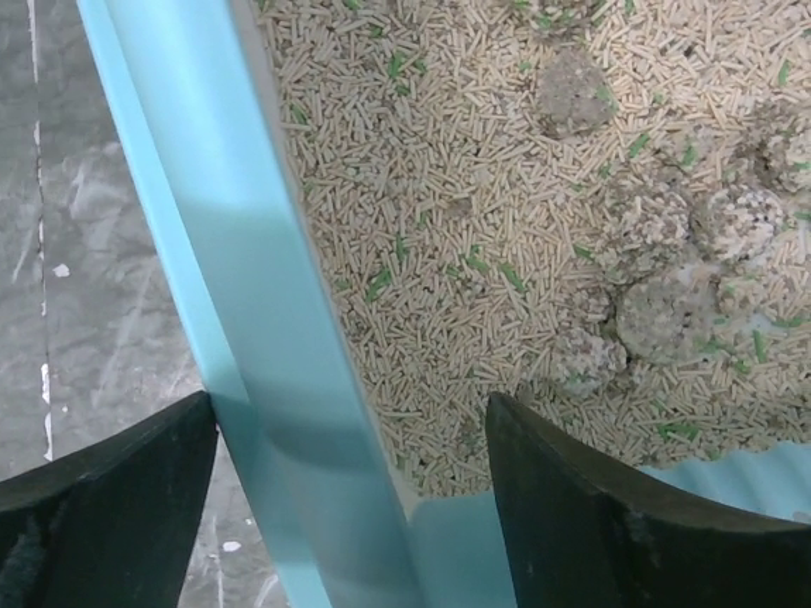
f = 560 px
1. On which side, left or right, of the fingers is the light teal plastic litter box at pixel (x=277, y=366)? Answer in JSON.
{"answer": "left"}
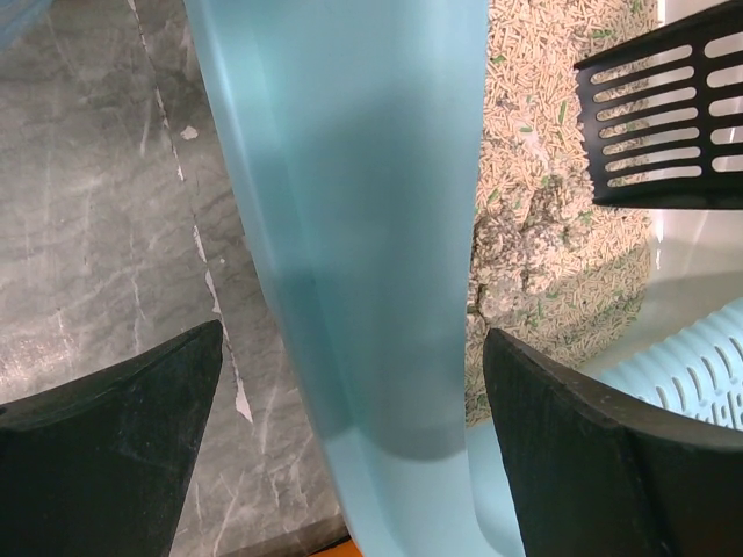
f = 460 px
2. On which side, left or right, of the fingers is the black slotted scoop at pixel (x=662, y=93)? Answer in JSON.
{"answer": "right"}
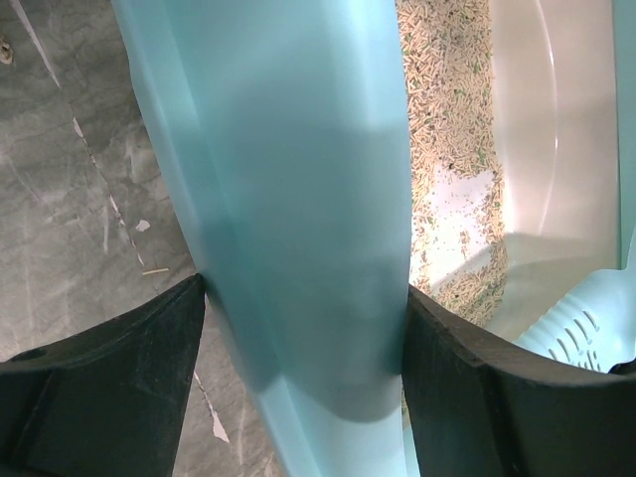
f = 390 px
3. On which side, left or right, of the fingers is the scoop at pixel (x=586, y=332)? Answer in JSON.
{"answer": "right"}
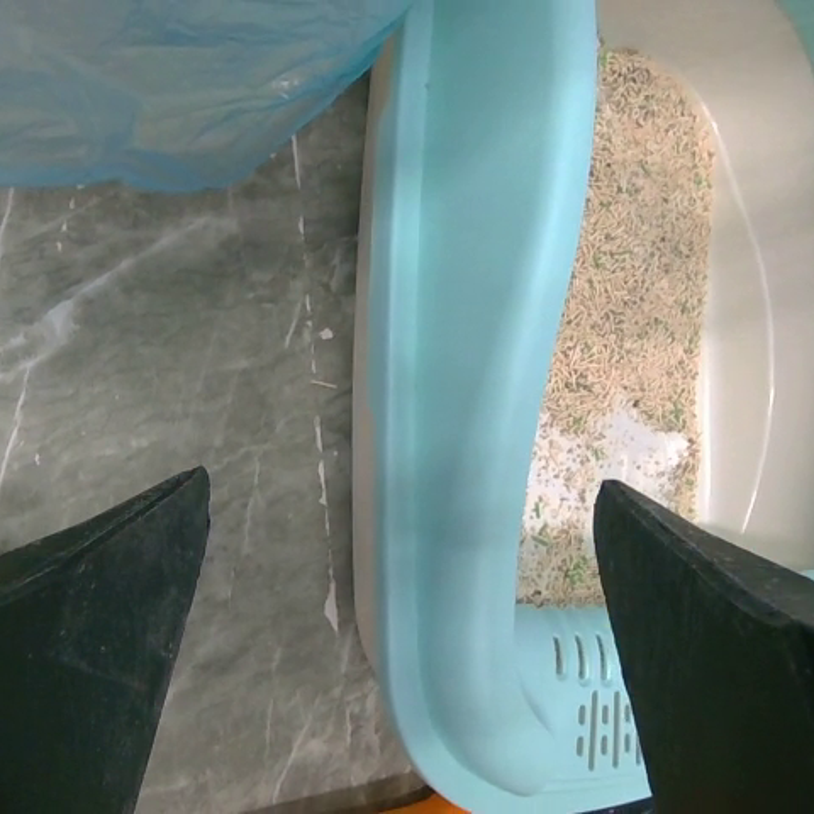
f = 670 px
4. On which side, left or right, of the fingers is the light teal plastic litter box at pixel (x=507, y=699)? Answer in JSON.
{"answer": "right"}
